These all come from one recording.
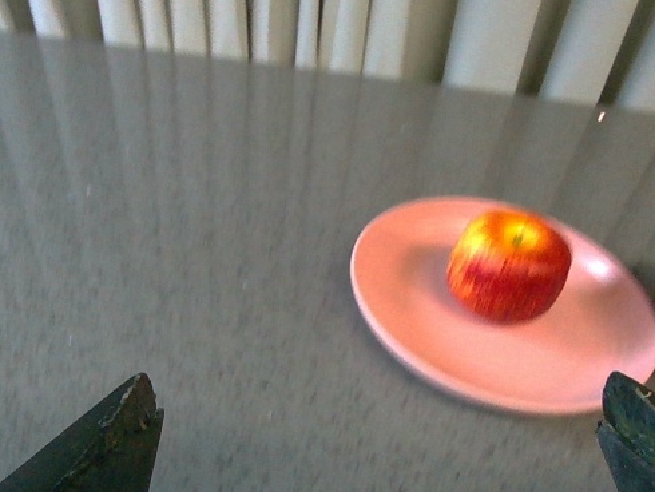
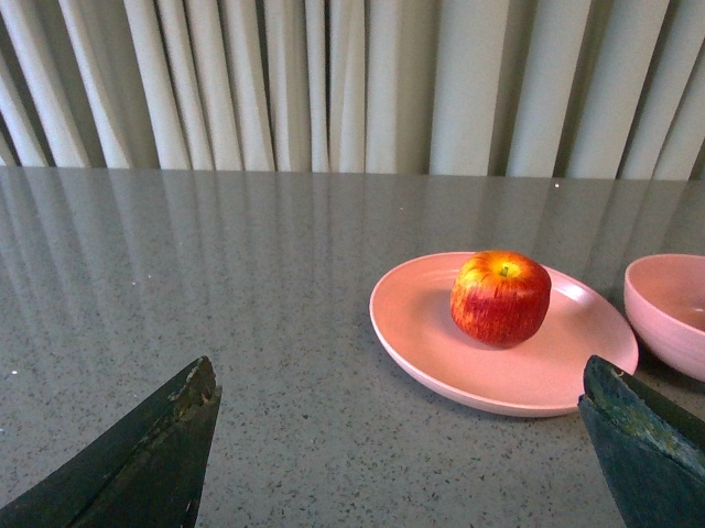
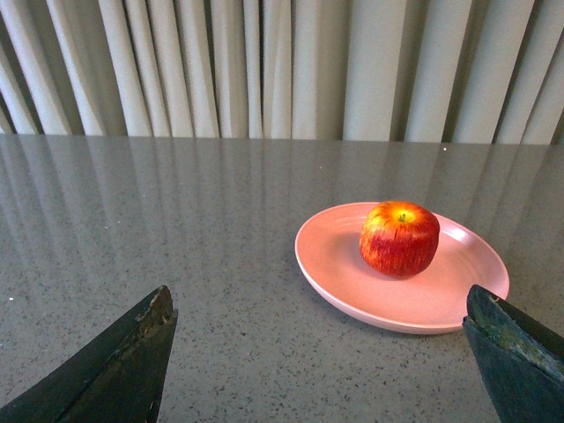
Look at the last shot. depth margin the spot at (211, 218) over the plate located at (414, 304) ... 5.3 in
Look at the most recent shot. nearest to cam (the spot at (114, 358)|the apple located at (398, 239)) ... The spot at (114, 358)
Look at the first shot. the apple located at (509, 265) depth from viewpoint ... 12.0 in
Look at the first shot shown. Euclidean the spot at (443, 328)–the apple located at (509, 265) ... 2.4 in
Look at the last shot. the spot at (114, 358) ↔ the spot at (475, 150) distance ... 30.6 in
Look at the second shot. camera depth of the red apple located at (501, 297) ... 11.8 in
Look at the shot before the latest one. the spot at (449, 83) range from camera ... 25.9 in
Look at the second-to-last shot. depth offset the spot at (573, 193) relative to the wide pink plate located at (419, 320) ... 12.4 in
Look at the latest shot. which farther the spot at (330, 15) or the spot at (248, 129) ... The spot at (248, 129)
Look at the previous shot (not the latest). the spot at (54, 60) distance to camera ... 26.2 in
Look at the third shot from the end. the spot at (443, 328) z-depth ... 13.4 in
